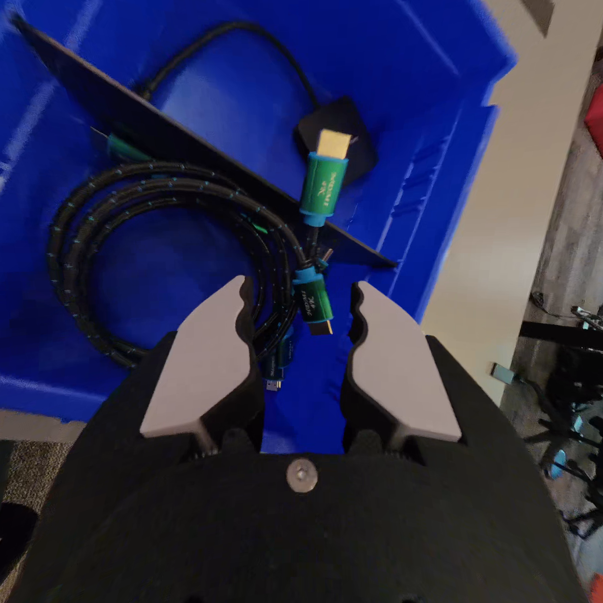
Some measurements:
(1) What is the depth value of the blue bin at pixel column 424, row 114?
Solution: The blue bin at pixel column 424, row 114 sits about 20.3 centimetres away.
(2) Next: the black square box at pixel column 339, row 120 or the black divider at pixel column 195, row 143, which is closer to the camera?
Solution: The black divider, it seems.
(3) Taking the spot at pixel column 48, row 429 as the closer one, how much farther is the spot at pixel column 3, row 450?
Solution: Depth difference is 13.2 centimetres.
